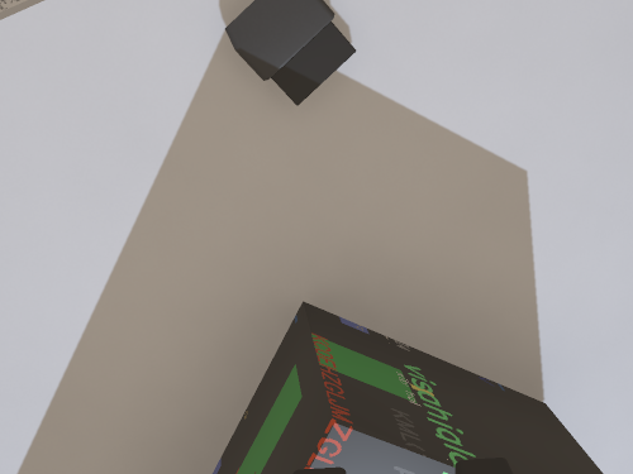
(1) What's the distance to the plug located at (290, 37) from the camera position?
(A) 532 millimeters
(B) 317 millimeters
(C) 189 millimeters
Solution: (C)
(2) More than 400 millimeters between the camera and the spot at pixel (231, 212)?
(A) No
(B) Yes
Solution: (A)
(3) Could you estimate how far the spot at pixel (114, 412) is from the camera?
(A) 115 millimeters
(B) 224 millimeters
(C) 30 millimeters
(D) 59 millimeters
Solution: (B)
